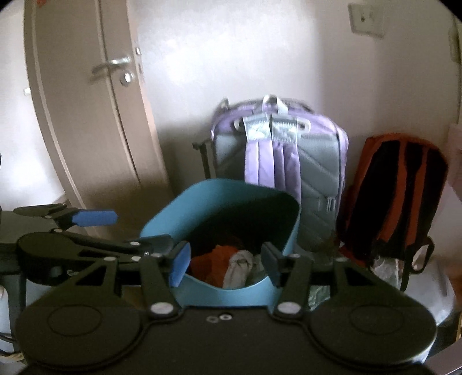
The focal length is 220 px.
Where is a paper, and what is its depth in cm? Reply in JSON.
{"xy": [240, 265], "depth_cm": 38.5}
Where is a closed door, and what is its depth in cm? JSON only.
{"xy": [81, 95], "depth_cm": 66.6}
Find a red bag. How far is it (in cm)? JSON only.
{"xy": [216, 260], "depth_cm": 39.9}
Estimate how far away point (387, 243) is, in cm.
44.6
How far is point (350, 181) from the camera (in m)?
0.545
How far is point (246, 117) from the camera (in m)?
0.401
